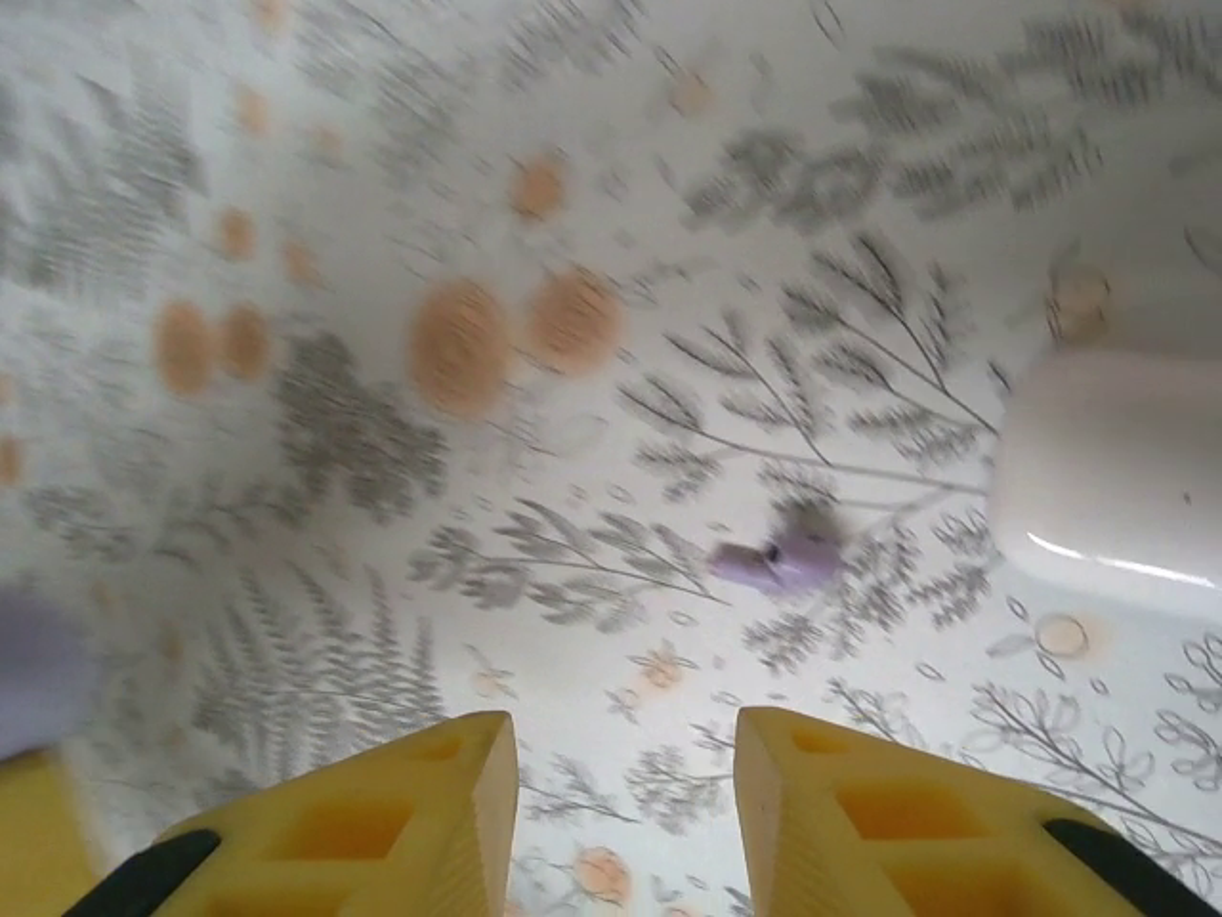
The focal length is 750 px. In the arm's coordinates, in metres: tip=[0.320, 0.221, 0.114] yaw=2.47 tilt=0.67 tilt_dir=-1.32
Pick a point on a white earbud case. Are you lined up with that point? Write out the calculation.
White earbud case: pixel (1108, 480)
Where the gripper would land, going straight down: (838, 588)
Gap right in the image ≈ 0.052 m
Gap up in the image ≈ 0.029 m
Image right, in the arm's axes = (cos(yaw), sin(yaw)) = (cos(2.47), sin(2.47)) = (-0.783, 0.622)
Image up, in the arm's axes = (-sin(yaw), cos(yaw)) = (-0.622, -0.783)
Move = gap right × image right + gap up × image up = 0.052 × (-0.783, 0.622) + 0.029 × (-0.622, -0.783) = (-0.059, 0.010) m
Target = tip + move = (0.320, 0.221) + (-0.059, 0.010) = (0.261, 0.231) m
Length of the move = √((-0.059)² + 0.010²) = 0.060 m
Lined up (within 0.02 m)? 0.060 ≥ 0.02, so no
